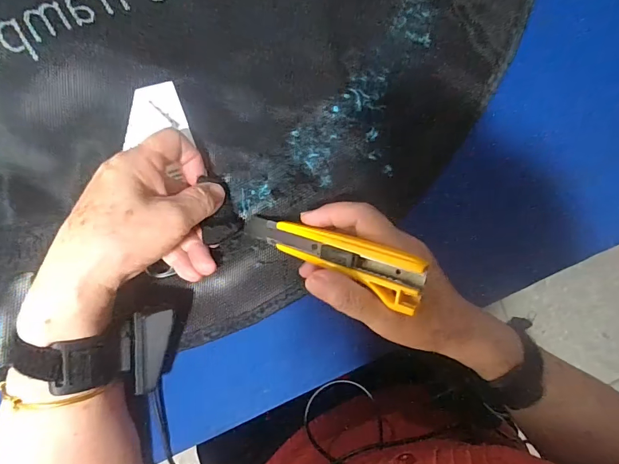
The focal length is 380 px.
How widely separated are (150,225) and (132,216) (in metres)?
0.011

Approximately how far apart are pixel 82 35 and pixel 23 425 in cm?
29.2

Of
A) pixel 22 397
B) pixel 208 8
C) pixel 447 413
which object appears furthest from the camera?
pixel 208 8

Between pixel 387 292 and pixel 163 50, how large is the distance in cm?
27.8

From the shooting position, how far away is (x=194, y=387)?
0.321 metres

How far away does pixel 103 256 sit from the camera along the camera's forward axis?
24.3 centimetres

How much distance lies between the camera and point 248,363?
32.5 cm

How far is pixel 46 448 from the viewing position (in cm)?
24.7

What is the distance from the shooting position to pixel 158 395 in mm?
319

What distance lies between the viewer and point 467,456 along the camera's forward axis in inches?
9.35

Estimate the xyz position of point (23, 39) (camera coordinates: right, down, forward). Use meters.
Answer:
(-0.218, -0.147, 0.325)

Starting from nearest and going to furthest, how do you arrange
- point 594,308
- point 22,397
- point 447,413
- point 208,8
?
point 22,397 < point 447,413 < point 208,8 < point 594,308

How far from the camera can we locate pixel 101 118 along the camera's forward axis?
1.093 feet

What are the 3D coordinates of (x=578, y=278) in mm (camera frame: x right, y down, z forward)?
(794, 139, 1034)

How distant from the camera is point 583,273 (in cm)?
102.7

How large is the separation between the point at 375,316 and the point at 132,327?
6.92 inches

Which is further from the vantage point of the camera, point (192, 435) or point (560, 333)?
point (560, 333)

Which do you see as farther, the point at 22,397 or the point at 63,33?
the point at 63,33

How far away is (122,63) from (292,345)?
0.277 meters

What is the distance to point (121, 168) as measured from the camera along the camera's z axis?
265 mm

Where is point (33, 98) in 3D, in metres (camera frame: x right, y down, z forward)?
(-0.217, -0.104, 0.331)

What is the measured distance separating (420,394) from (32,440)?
0.288 m

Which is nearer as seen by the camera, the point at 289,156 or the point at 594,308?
the point at 289,156
